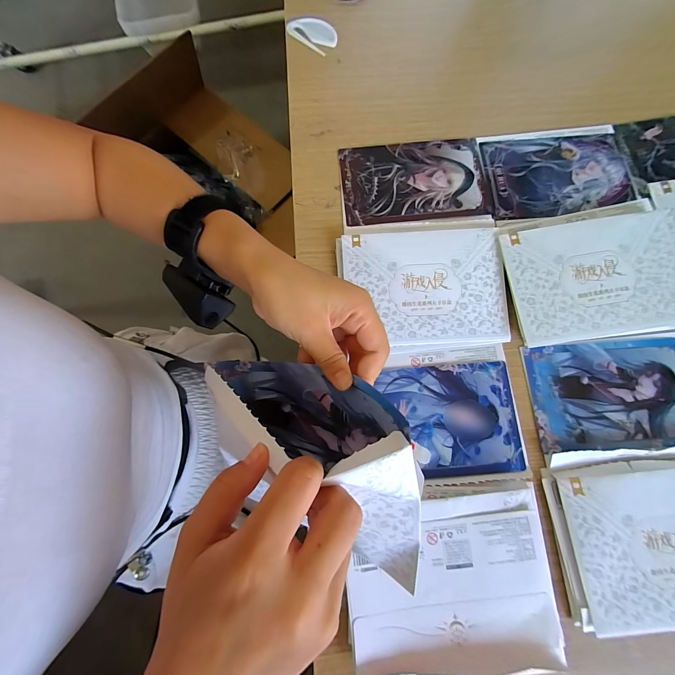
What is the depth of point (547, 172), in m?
0.371
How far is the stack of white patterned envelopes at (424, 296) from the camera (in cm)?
33.7
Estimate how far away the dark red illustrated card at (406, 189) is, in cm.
37.2
